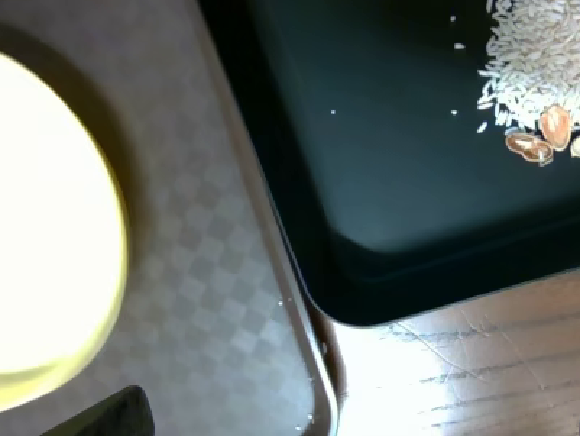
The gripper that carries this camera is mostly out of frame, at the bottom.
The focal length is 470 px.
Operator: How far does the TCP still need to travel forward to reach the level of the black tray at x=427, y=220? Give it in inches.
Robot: 5.7 inches
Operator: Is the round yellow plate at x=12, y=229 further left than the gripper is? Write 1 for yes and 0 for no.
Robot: 1
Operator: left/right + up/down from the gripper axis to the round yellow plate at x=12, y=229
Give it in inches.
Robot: left 7.5 inches and down 0.9 inches
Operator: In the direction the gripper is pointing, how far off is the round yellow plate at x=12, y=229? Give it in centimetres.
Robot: 16.5 centimetres
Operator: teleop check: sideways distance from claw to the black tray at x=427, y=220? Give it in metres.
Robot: right 0.033 metres
